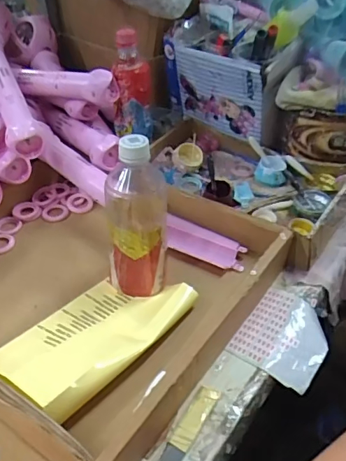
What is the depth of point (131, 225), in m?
0.490
